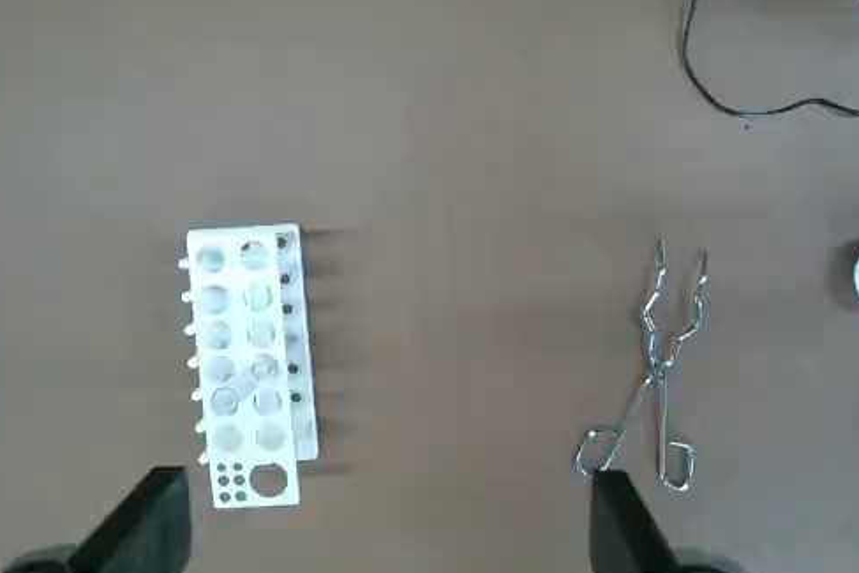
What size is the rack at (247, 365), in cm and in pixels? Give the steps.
Real size ≈ 22.4 cm
Opposite edges: (239, 229), (262, 504)
Size in pixels = √((262 - 239)² + (504 - 229)²) = 276 px
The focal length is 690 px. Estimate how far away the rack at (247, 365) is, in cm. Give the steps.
Distance = focal length × real size / size in pixels = 690 × 22.4 / 276 = 56.0 cm
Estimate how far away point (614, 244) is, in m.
0.620
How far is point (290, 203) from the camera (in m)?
0.618
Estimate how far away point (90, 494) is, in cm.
65.1
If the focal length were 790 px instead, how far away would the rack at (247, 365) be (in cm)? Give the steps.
Distance = focal length × real size / size in pixels = 790 × 22.4 / 276 = 64.1 cm
